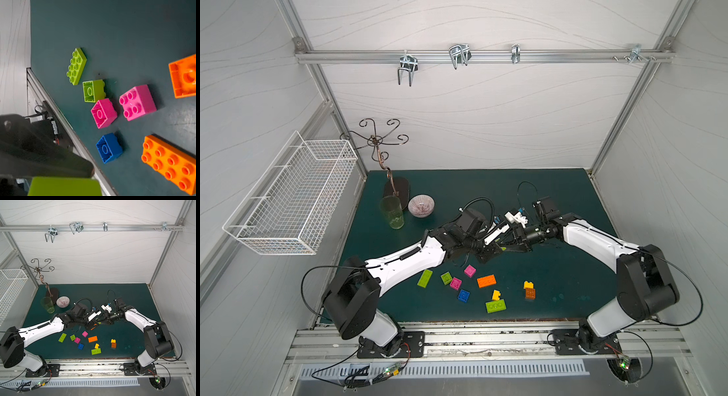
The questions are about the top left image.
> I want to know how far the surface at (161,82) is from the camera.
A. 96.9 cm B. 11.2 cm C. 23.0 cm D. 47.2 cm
C.
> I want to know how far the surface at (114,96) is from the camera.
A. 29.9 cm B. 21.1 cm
A.
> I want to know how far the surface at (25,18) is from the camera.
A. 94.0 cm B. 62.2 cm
B.
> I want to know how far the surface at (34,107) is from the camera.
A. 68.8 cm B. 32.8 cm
A.
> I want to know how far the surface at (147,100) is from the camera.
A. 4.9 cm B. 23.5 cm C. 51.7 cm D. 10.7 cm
B.
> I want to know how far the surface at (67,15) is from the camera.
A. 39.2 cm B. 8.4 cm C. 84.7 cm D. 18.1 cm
A.
